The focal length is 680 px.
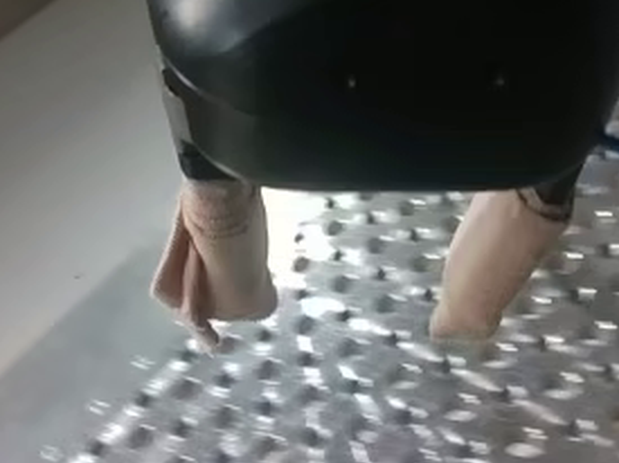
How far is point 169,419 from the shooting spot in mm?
218

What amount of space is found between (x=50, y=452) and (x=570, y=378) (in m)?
0.164

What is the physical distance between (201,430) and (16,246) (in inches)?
54.93

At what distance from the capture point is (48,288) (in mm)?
1355

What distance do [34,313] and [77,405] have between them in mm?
1177

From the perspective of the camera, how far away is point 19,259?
56.78 inches

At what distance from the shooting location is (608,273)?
8.21 inches

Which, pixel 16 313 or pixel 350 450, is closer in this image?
pixel 350 450

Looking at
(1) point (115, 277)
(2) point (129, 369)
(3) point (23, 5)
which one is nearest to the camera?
(2) point (129, 369)

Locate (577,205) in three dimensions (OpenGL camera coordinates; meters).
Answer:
(0.090, 0.009, -0.230)

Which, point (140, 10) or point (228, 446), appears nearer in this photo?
point (228, 446)

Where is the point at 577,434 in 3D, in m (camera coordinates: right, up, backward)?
(0.071, -0.054, -0.178)

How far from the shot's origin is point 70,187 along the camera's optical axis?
1570 millimetres

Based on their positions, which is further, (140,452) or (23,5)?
(23,5)

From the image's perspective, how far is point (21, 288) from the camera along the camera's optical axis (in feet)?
4.517

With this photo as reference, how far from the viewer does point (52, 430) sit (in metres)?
0.229

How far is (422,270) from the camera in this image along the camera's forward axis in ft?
0.757

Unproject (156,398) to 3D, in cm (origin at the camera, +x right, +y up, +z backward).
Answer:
(-5.1, -5.5, -22.5)

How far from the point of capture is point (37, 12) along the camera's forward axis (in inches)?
93.03

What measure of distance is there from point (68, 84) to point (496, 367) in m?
1.917

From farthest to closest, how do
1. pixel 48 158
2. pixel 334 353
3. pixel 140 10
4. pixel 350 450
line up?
pixel 140 10 → pixel 48 158 → pixel 334 353 → pixel 350 450

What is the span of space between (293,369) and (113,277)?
9.5cm

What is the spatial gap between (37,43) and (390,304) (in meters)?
2.211
